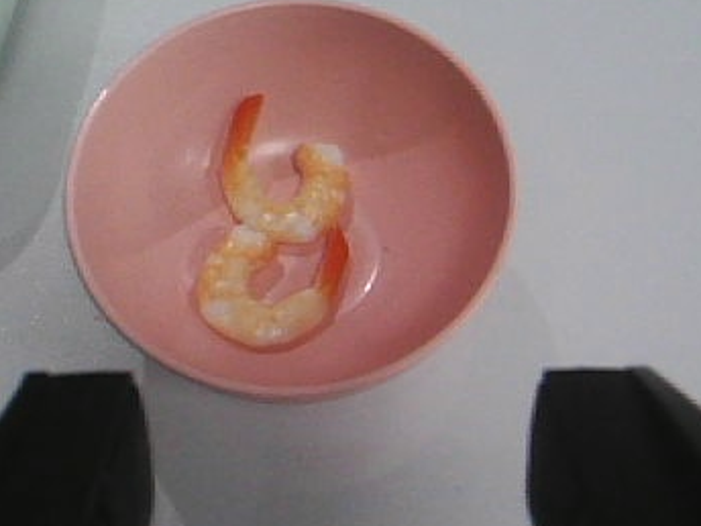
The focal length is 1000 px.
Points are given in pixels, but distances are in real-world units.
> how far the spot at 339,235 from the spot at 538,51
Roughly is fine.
Straight line: 12cm.
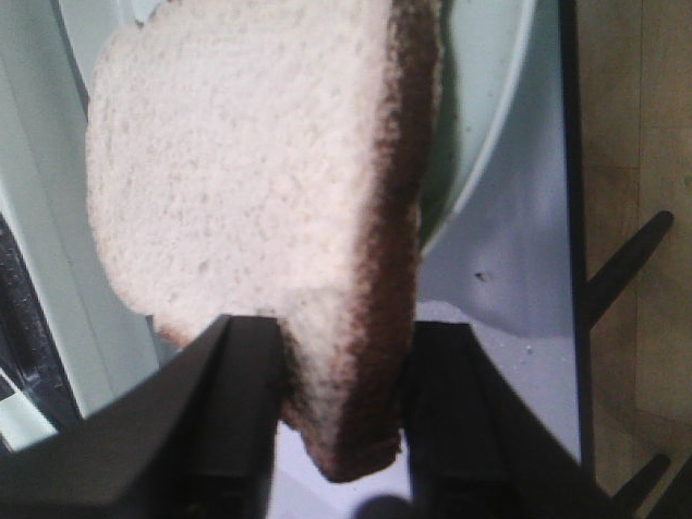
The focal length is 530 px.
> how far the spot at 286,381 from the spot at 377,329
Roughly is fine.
Straight line: 3cm.
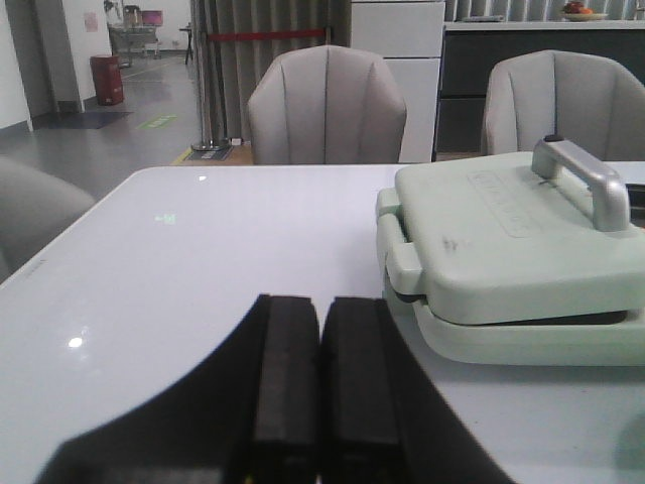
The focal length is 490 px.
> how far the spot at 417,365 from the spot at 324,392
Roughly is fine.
Straight line: 2cm.
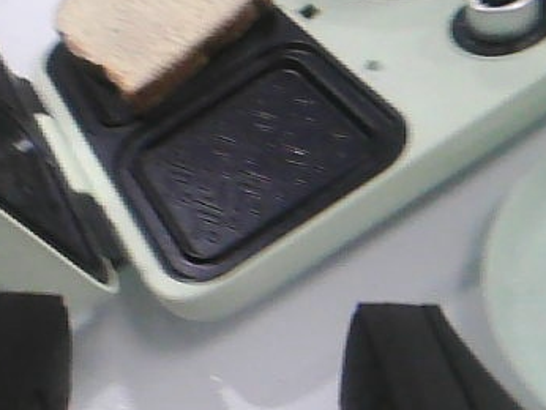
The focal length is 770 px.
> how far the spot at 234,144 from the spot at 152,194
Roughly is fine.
Straight line: 5cm.
